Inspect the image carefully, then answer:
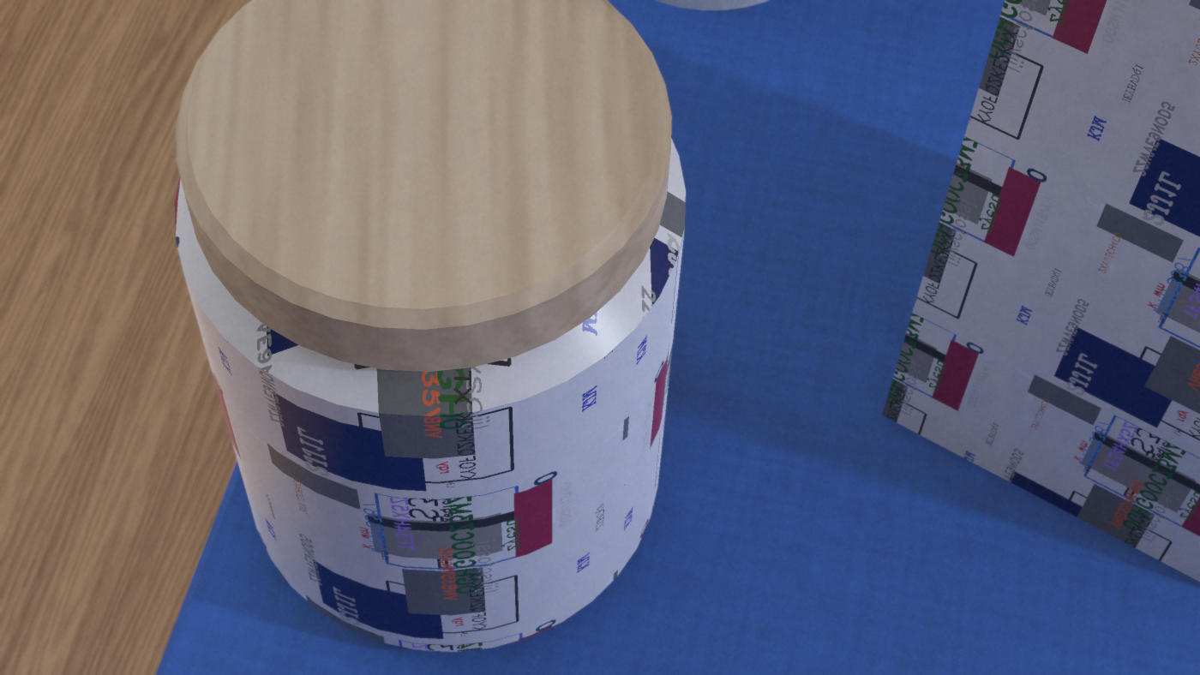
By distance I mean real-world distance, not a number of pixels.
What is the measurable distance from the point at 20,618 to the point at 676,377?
850 millimetres

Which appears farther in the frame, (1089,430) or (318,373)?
(1089,430)

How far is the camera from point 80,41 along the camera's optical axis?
4.517 ft

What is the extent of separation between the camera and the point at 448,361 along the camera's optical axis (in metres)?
0.264

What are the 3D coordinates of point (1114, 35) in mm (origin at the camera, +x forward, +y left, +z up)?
(269, -73, 43)

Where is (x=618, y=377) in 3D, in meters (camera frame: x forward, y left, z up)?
(0.286, -0.003, -0.006)

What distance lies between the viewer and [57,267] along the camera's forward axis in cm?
126.9

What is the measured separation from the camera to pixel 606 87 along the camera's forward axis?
0.278 meters

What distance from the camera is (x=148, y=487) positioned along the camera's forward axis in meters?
1.181

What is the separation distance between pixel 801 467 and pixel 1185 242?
102 millimetres

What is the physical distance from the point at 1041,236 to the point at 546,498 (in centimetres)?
9.2

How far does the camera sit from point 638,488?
1.085 feet

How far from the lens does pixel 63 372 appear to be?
1.225 meters

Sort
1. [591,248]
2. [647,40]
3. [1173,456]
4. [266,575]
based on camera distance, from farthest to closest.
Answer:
[647,40] → [266,575] → [1173,456] → [591,248]

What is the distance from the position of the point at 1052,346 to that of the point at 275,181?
142 millimetres

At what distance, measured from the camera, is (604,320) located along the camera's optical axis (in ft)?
0.905

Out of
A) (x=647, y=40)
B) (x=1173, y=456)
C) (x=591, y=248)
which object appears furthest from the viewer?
(x=647, y=40)

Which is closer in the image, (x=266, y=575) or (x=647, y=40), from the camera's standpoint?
(x=266, y=575)

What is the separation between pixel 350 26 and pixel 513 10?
0.025 meters

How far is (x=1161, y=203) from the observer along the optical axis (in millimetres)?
289

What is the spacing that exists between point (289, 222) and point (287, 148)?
13 millimetres

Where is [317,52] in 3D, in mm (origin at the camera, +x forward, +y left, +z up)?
(280, 42, 42)
